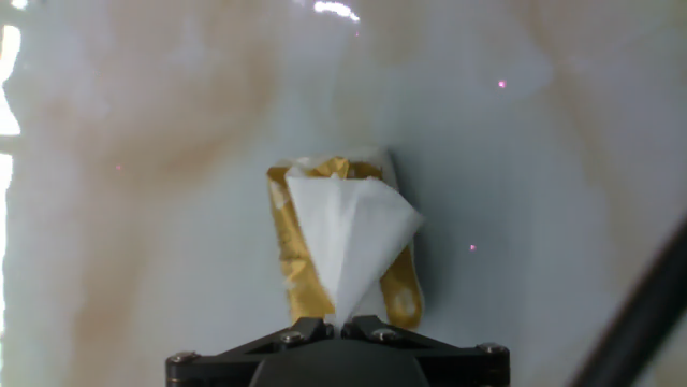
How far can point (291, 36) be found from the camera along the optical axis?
1.211 ft

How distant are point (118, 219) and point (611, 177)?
37.1 centimetres

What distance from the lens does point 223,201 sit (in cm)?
36.6

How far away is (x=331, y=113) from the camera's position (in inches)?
14.48

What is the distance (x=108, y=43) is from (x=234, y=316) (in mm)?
227

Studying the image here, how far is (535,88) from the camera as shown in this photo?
36.8 cm

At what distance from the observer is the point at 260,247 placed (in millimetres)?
365

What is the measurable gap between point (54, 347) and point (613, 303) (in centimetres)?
41.8

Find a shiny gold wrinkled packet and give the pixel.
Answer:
(306,268)

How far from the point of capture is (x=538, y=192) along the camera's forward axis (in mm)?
366

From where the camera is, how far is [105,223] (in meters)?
0.366

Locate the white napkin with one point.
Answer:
(354, 242)

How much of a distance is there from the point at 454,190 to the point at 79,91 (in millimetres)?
293

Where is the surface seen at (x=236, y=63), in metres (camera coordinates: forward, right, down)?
(0.369, -0.083, -0.095)

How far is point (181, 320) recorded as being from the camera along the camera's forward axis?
1.193 feet

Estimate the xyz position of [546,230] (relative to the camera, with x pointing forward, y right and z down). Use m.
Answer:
(0.365, 0.150, 0.031)
